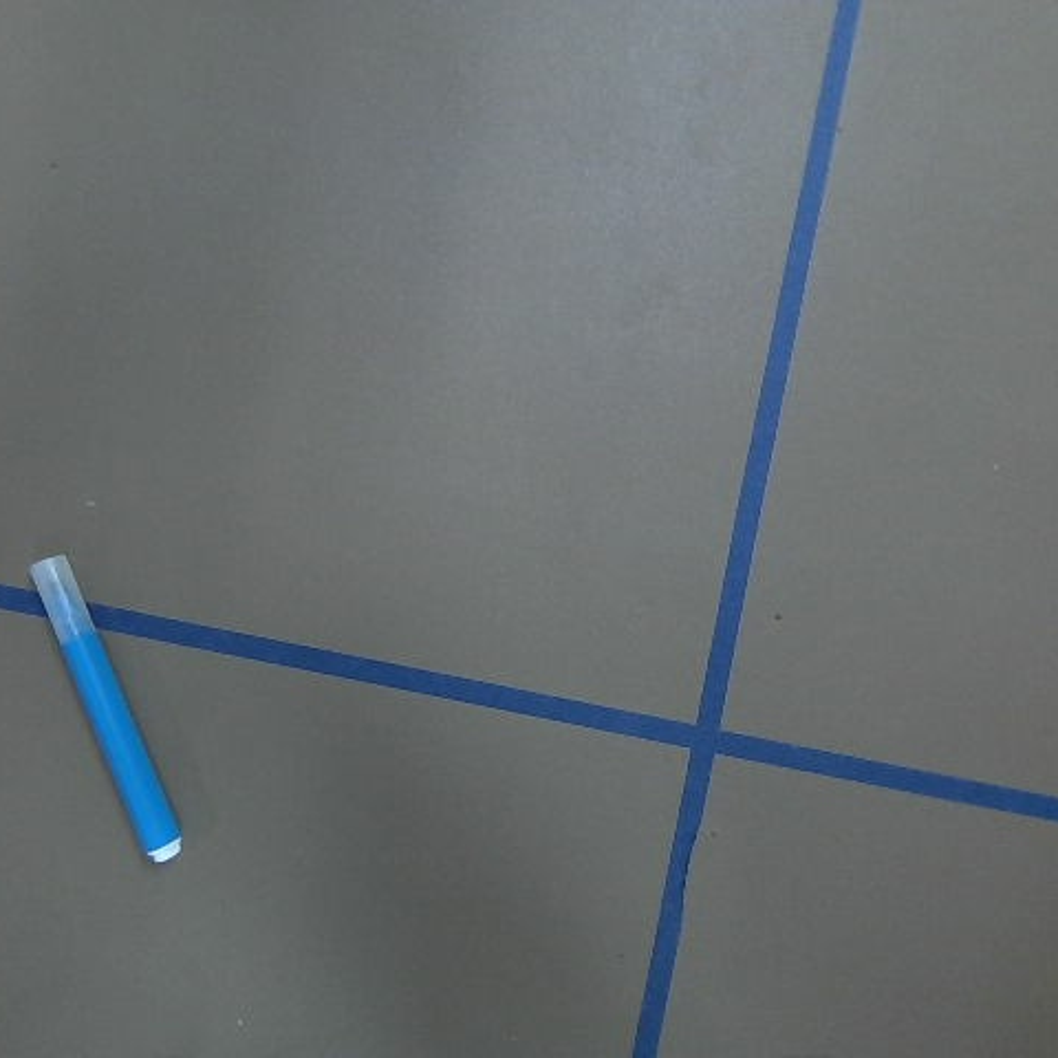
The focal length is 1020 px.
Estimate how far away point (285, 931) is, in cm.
42.6
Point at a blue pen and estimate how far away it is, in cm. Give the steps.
Pixel: (122, 743)
Edges: (46, 558), (169, 858)
Size in pixels = sqrt((169 - 46)^2 + (858 - 558)^2) = 324 px
Physical size ≈ 13.4 cm
Distance = focal length * physical size / size in pixels = 1020 * 13.4 / 324 = 42.2 cm
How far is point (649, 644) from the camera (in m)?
0.435
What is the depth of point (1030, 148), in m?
0.448
